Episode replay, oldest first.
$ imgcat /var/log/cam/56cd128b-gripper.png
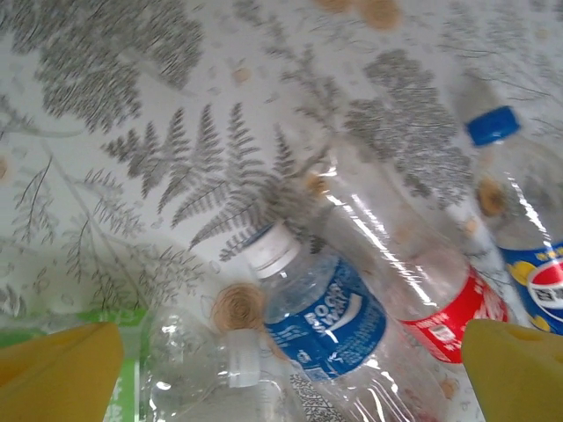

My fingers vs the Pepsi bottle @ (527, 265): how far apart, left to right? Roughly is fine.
17 cm right
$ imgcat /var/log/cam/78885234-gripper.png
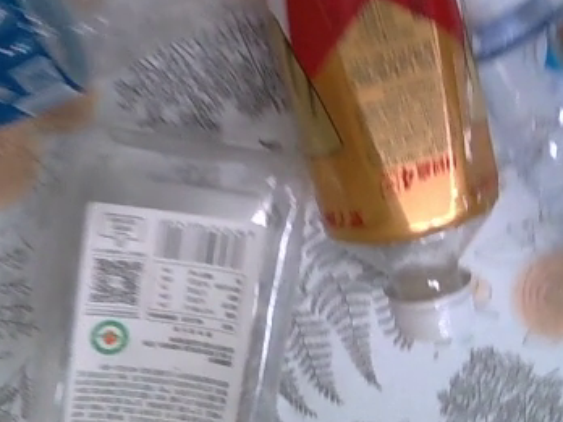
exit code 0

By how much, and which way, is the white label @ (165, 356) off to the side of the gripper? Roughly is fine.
3 cm left
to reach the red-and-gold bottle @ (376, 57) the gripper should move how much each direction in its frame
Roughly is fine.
4 cm right, then 1 cm up, then 12 cm forward
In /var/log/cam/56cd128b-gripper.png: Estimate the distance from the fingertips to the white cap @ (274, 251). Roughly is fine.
about 10 cm
